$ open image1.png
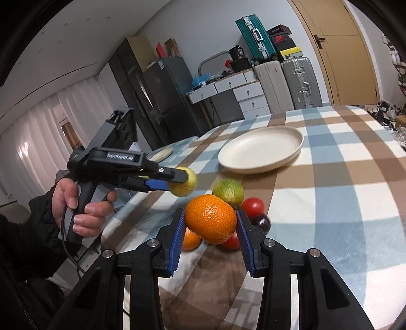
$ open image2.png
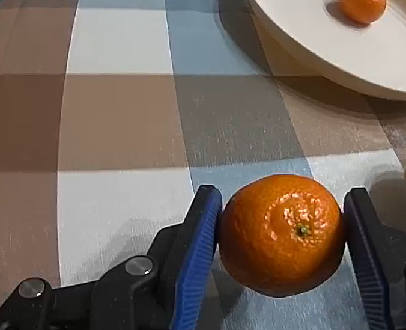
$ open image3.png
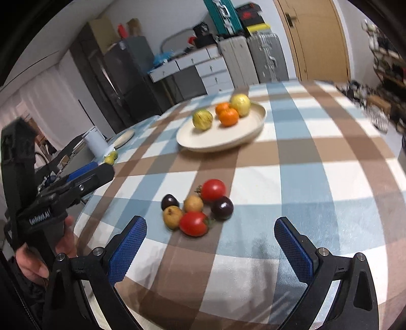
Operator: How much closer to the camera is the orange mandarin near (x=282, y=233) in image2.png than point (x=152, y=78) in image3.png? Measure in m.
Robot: 1.52 m
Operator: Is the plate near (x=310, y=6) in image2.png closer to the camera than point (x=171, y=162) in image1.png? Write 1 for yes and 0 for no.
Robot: 1
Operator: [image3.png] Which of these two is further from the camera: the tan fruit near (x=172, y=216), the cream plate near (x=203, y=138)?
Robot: the cream plate
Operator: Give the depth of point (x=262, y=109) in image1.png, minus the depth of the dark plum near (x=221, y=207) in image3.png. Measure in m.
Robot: 1.49 m
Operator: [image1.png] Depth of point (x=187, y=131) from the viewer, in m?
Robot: approx. 2.30 m
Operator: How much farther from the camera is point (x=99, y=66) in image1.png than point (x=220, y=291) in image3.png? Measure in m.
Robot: 1.90 m
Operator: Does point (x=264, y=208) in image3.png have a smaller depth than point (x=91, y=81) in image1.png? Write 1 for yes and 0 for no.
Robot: 1
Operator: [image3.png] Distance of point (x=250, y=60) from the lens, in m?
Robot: approx. 1.29 m
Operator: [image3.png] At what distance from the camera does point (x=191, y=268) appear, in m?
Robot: approx. 0.15 m
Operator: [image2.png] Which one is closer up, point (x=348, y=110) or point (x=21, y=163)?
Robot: point (x=21, y=163)
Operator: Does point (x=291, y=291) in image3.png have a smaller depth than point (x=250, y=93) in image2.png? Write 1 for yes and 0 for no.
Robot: 1
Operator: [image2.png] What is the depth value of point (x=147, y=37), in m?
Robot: approx. 0.23 m
